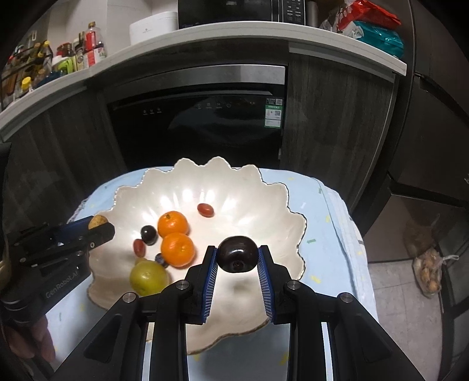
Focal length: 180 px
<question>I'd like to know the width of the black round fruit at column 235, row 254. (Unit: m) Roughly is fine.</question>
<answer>0.03 m</answer>
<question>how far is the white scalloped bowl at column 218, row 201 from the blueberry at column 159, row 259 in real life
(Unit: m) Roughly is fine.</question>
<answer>0.13 m</answer>
